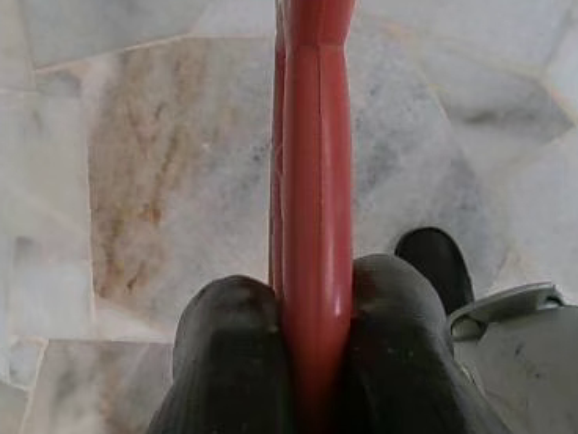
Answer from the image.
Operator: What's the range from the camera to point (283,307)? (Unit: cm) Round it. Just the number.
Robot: 7
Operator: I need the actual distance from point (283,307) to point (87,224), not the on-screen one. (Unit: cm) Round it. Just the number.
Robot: 63
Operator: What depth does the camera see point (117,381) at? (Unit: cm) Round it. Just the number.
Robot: 67
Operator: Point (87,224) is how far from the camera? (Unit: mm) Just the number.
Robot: 668
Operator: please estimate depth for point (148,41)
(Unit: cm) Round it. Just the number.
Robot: 65
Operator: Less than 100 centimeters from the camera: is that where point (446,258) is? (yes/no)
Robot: yes
